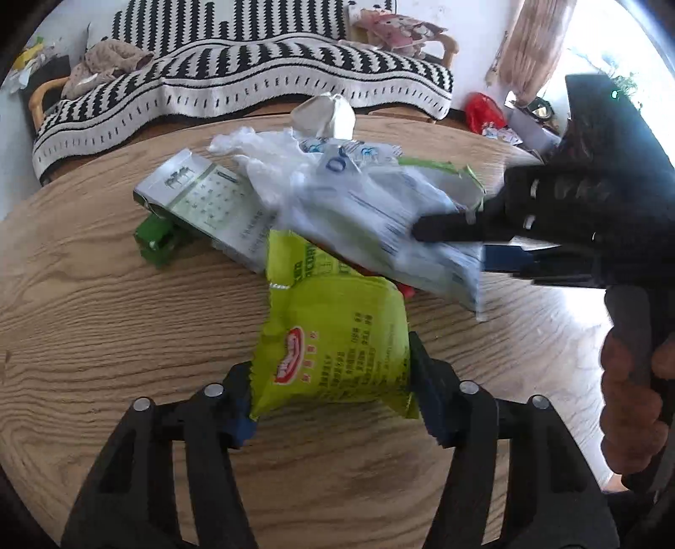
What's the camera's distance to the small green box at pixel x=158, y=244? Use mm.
129 millimetres.
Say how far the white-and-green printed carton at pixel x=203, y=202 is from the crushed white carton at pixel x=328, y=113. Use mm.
141 millimetres.
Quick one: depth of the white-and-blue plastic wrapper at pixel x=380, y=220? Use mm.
129 millimetres.
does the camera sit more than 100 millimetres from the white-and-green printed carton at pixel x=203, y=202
Yep.
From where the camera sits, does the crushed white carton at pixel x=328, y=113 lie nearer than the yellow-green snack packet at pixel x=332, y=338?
Nope.
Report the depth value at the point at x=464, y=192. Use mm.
173 millimetres.
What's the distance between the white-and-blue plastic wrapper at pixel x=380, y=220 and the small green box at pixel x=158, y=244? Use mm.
131 millimetres.
